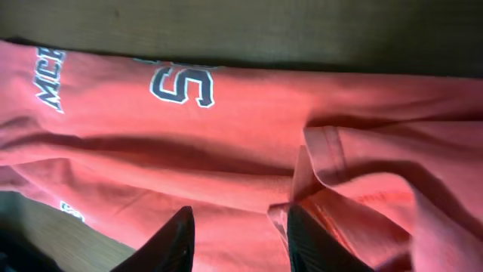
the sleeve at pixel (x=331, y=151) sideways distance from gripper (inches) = 2 right
